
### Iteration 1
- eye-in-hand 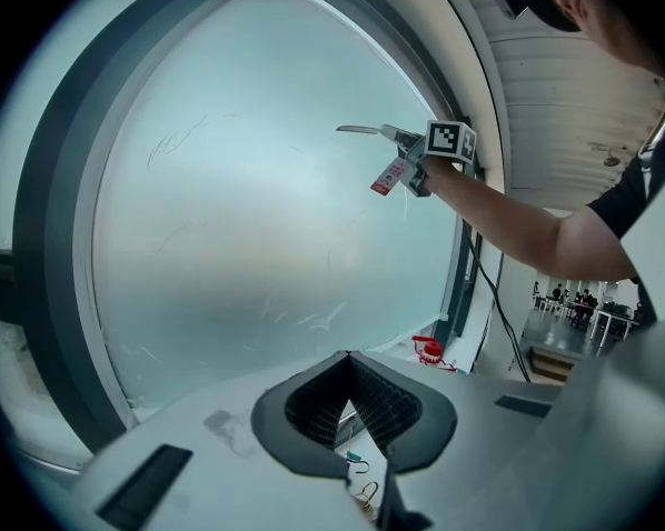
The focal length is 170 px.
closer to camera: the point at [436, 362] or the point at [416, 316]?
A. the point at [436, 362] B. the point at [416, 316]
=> A.
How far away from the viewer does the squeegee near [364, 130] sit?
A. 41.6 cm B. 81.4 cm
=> A.
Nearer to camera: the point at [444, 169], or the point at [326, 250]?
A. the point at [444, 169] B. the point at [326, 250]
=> A.
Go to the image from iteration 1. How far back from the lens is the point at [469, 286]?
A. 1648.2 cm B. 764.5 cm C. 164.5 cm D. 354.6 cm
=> C.
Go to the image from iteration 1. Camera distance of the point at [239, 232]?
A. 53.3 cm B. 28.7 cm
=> B.

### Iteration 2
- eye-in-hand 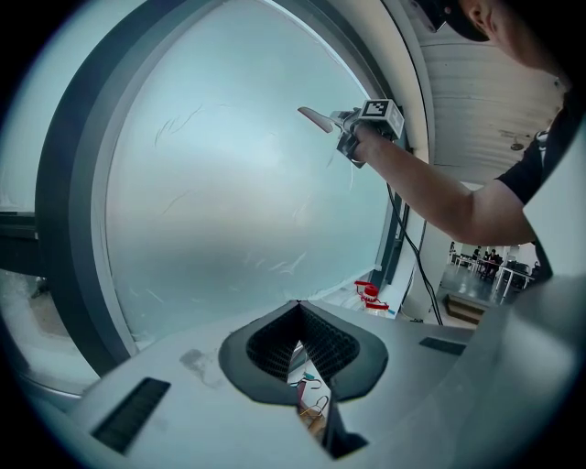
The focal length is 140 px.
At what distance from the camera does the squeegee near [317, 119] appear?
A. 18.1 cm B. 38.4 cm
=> B.

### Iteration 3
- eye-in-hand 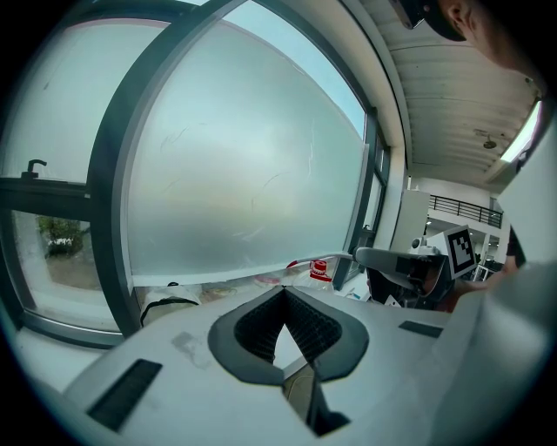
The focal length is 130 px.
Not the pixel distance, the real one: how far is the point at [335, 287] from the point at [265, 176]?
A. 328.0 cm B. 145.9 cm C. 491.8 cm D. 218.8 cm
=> B.
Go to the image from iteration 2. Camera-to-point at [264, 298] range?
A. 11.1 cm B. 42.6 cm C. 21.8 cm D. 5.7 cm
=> B.
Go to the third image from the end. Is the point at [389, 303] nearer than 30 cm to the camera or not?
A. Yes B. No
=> B.
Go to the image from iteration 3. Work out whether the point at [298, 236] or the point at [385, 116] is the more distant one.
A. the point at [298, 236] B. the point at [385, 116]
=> B.
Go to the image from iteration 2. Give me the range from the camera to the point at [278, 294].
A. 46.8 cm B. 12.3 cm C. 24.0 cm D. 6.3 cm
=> A.
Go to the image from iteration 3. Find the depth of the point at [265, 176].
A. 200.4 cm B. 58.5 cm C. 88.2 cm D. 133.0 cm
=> B.
